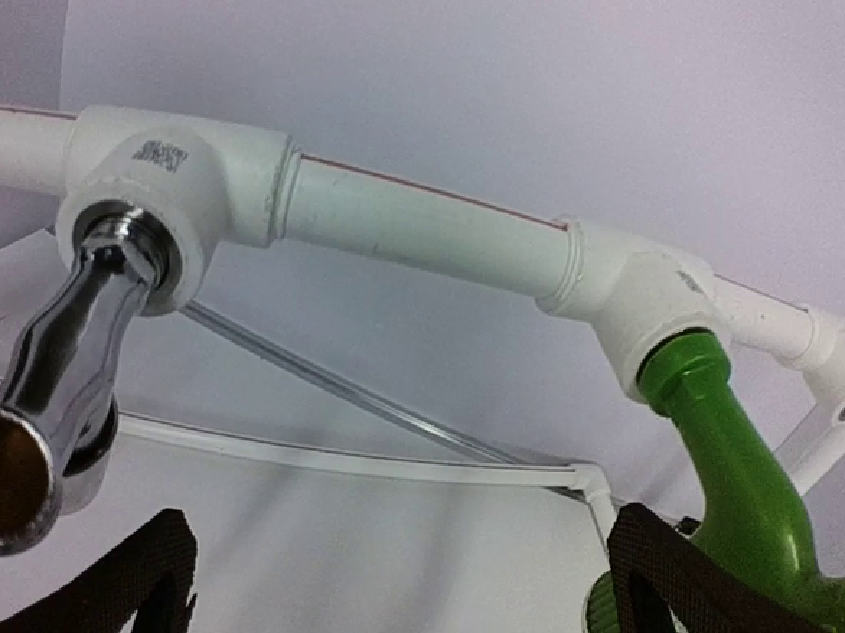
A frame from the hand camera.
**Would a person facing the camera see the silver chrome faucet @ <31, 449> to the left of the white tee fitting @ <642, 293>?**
no

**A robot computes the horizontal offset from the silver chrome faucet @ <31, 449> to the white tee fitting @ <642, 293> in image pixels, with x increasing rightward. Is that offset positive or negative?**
positive

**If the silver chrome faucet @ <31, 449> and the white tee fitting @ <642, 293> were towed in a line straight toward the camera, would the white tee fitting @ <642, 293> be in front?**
no

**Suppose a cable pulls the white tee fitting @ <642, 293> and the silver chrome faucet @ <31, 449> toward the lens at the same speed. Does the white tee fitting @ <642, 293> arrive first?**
no

